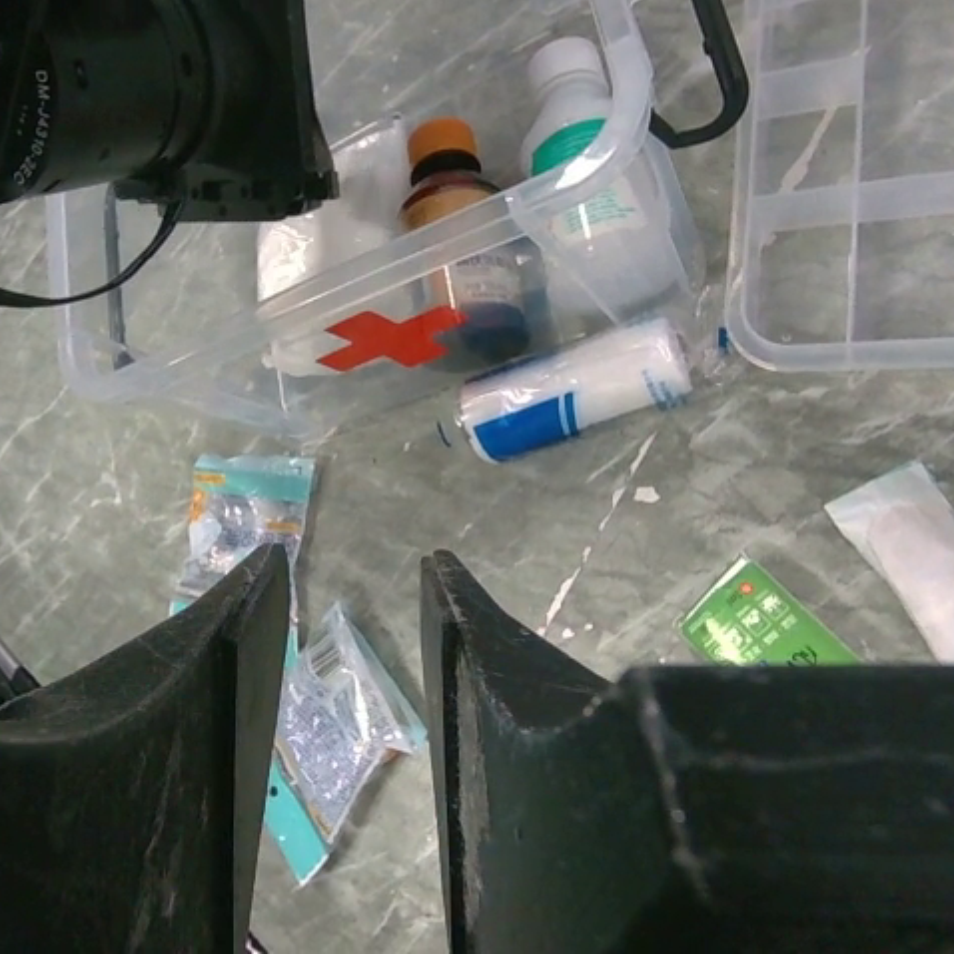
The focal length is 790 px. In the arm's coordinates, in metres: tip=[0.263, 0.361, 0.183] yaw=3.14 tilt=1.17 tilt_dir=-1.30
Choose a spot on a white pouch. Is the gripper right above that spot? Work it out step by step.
White pouch: pixel (899, 519)
Spot straight below the gripper: (618, 595)
Error right in the image ≈ 0.091 m
Error up in the image ≈ 0.021 m
Image right, in the arm's axes = (cos(yaw), sin(yaw)) = (cos(3.14), sin(3.14)) = (-1.000, 0.002)
Image up, in the arm's axes = (-sin(yaw), cos(yaw)) = (-0.002, -1.000)
Move = error right × image right + error up × image up = 0.091 × (-1.000, 0.002) + 0.021 × (-0.002, -1.000) = (-0.091, -0.021) m
Target = tip + move = (0.263, 0.361) + (-0.091, -0.021) = (0.172, 0.340) m
Length of the move = √((-0.091)² + (-0.021)²) = 0.093 m
Lined up (within 0.02 m)? 0.093 ≥ 0.02, so no
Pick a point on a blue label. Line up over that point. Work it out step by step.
Blue label: pixel (525, 430)
Spot straight below the gripper: (618, 595)
Error right in the image ≈ -0.023 m
Error up in the image ≈ 0.060 m
Image right, in the arm's axes = (cos(yaw), sin(yaw)) = (cos(3.14), sin(3.14)) = (-1.000, 0.002)
Image up, in the arm's axes = (-sin(yaw), cos(yaw)) = (-0.002, -1.000)
Move = error right × image right + error up × image up = -0.023 × (-1.000, 0.002) + 0.060 × (-0.002, -1.000) = (0.023, -0.060) m
Target = tip + move = (0.263, 0.361) + (0.023, -0.060) = (0.286, 0.301) m
Length of the move = √(0.023² + (-0.060)²) = 0.064 m
Lined up before moving (within 0.02 m)? 0.064 ≥ 0.02, so no
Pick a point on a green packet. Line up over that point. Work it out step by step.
Green packet: pixel (749, 623)
Spot straight below the gripper: (618, 595)
Error right in the image ≈ 0.047 m
Error up in the image ≈ -0.011 m
Image right, in the arm's axes = (cos(yaw), sin(yaw)) = (cos(3.14), sin(3.14)) = (-1.000, 0.002)
Image up, in the arm's axes = (-sin(yaw), cos(yaw)) = (-0.002, -1.000)
Move = error right × image right + error up × image up = 0.047 × (-1.000, 0.002) + (-0.011) × (-0.002, -1.000) = (-0.047, 0.011) m
Target = tip + move = (0.263, 0.361) + (-0.047, 0.011) = (0.216, 0.372) m
Length of the move = √((-0.047)² + 0.011²) = 0.048 m
Lined up before moving (within 0.02 m)? 0.048 ≥ 0.02, so no
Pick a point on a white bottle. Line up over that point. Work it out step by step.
White bottle: pixel (615, 254)
Spot straight below the gripper: (618, 595)
Error right in the image ≈ 0.024 m
Error up in the image ≈ 0.101 m
Image right, in the arm's axes = (cos(yaw), sin(yaw)) = (cos(3.14), sin(3.14)) = (-1.000, 0.002)
Image up, in the arm's axes = (-sin(yaw), cos(yaw)) = (-0.002, -1.000)
Move = error right × image right + error up × image up = 0.024 × (-1.000, 0.002) + 0.101 × (-0.002, -1.000) = (-0.024, -0.101) m
Target = tip + move = (0.263, 0.361) + (-0.024, -0.101) = (0.239, 0.260) m
Length of the move = √((-0.024)² + (-0.101)²) = 0.104 m
Lined up before moving (within 0.02 m)? 0.104 ≥ 0.02, so no
